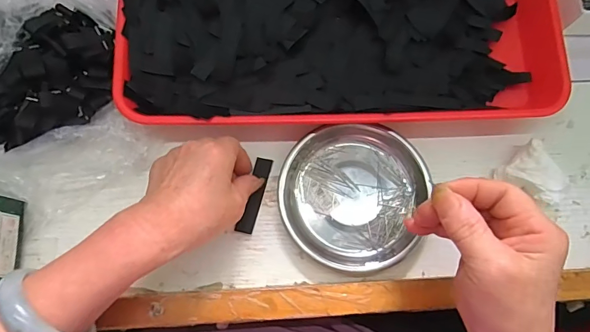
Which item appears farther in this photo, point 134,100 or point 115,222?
point 134,100

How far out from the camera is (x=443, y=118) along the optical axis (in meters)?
0.352

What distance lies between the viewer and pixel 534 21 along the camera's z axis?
15.47 inches

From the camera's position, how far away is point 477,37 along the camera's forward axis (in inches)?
15.53

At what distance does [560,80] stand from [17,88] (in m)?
0.476

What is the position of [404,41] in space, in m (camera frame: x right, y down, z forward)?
(0.102, -0.116, 0.383)

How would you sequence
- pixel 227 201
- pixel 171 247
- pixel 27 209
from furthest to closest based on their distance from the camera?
pixel 27 209, pixel 227 201, pixel 171 247

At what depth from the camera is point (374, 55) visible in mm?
379

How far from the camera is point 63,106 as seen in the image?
1.184ft

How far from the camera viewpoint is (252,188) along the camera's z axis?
0.351 m

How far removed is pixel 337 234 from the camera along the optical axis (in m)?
0.364

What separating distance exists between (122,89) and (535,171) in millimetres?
361

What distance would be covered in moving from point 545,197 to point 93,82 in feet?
1.323

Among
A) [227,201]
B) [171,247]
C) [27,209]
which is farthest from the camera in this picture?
[27,209]

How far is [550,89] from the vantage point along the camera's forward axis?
0.370 m

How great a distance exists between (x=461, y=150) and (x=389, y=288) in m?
0.151

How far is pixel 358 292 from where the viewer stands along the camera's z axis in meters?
0.326

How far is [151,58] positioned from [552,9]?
1.214ft

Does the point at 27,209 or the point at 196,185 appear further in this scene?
the point at 27,209

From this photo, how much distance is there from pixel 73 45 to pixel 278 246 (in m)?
0.246

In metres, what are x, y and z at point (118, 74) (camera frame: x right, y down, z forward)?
(-0.151, -0.078, 0.353)

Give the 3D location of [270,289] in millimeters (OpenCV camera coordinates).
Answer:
(-19, 98, 326)

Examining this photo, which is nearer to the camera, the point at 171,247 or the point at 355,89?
the point at 171,247
